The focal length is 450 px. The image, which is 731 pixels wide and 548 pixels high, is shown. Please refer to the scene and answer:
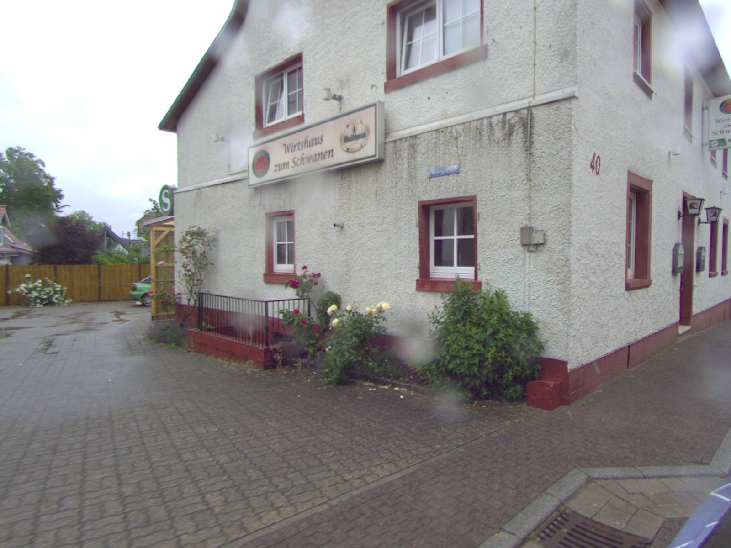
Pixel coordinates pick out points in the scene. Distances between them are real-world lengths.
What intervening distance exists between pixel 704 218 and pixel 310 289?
8872 mm

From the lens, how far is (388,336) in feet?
22.0

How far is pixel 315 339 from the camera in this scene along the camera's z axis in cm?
700

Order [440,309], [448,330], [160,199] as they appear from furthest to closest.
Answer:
[160,199] > [440,309] > [448,330]

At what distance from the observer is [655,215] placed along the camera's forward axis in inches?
286

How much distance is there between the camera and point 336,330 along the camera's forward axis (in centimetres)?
610

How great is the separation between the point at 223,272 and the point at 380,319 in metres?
4.78

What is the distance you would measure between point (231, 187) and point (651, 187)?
7819mm

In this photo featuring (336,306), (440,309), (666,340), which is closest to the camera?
(440,309)

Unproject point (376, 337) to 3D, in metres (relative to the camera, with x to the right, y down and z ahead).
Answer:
(0.17, 0.92, 6.85)

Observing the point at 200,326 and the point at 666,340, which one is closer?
the point at 666,340

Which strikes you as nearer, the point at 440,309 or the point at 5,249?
the point at 440,309

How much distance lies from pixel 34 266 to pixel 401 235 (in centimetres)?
2257

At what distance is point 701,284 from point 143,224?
15.6 metres

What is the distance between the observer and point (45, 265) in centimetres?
2247

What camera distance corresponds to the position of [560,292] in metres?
4.93

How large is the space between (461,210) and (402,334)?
1.87m

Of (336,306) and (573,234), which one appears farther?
(336,306)

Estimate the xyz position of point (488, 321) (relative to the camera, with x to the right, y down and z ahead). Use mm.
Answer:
(1344, 504, 4988)

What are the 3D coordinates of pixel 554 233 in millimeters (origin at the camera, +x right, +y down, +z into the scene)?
(2075, -433, 5001)

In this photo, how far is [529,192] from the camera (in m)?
5.13

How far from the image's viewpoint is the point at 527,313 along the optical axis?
17.0 feet

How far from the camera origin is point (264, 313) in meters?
8.96
